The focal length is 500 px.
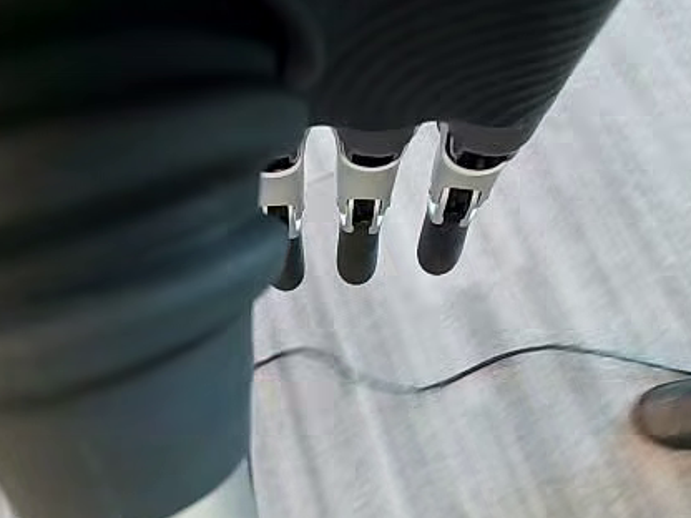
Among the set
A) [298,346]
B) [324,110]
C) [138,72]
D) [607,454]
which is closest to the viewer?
[138,72]

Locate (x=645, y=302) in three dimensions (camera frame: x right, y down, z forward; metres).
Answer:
(0.320, 0.049, 0.549)

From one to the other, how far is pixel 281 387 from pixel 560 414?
12.75 inches

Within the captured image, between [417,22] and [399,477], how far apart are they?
0.555 m

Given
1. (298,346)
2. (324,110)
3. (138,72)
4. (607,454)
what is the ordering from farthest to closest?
1. (298,346)
2. (607,454)
3. (324,110)
4. (138,72)

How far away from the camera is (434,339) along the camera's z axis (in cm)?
58.9

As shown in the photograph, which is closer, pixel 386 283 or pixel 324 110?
pixel 324 110

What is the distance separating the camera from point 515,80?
83mm

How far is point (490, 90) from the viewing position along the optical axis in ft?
0.275

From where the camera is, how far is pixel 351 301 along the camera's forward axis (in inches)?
24.77

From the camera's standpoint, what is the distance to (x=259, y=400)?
622mm

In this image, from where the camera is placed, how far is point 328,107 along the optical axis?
0.081 meters

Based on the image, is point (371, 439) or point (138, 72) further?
point (371, 439)

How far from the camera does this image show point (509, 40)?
0.075 metres

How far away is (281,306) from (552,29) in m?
0.596

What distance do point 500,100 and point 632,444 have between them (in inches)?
21.58

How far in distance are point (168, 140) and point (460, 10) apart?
0.041m

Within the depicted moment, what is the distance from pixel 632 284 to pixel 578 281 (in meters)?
0.052

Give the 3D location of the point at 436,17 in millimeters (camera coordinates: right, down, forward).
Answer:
(12, -31, 70)

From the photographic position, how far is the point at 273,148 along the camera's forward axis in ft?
0.213

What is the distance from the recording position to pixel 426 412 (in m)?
0.564

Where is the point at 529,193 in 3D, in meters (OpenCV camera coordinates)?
(0.216, -0.074, 0.617)

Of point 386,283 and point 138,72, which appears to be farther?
point 386,283
